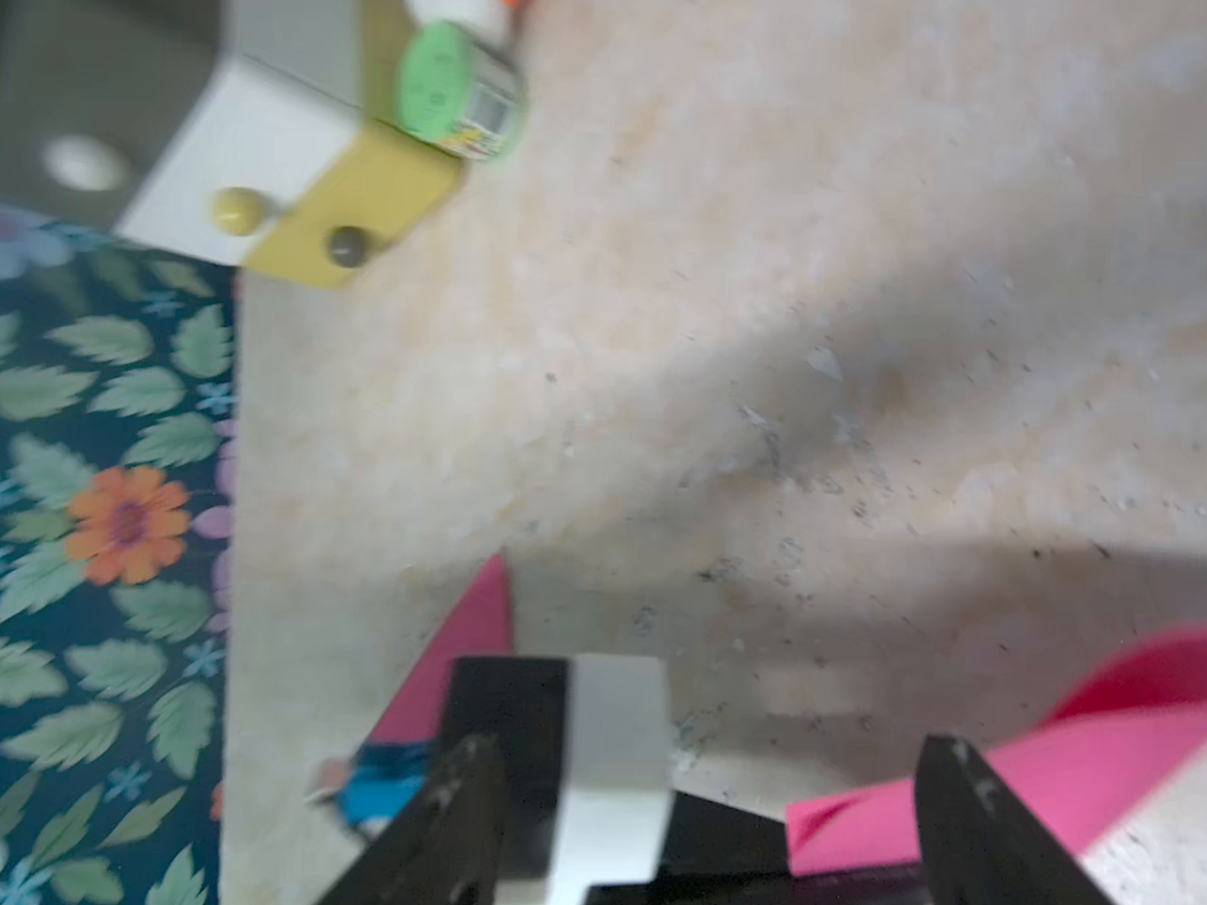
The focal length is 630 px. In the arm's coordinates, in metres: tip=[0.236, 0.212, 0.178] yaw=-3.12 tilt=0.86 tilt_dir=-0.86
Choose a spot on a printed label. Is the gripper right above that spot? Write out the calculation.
Printed label: pixel (493, 123)
Spot straight below the gripper: (979, 626)
Offset right in the image ≈ -0.272 m
Offset up in the image ≈ 0.273 m
Image right, in the arm's axes = (cos(yaw), sin(yaw)) = (cos(-3.12), sin(-3.12)) = (-1.000, -0.022)
Image up, in the arm's axes = (-sin(yaw), cos(yaw)) = (0.022, -1.000)
Move = offset right × image right + offset up × image up = -0.272 × (-1.000, -0.022) + 0.273 × (0.022, -1.000) = (0.278, -0.267) m
Goal = tip + move = (0.236, 0.212) + (0.278, -0.267) = (0.514, -0.055) m
Length of the move = √(0.278² + (-0.267)²) = 0.385 m
Lined up (within 0.02 m)? 0.385 ≥ 0.02, so no
